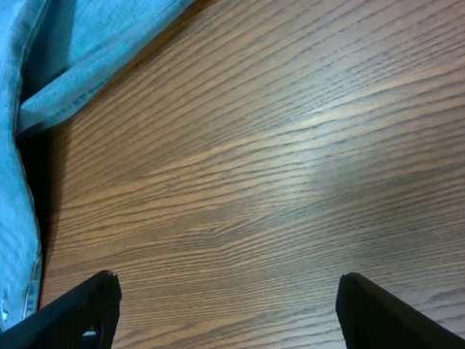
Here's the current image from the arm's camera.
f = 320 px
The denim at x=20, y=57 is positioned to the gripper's left.
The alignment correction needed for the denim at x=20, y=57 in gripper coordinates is 8 in to the left and 2 in up.
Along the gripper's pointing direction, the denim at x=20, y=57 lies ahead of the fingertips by 10 in.
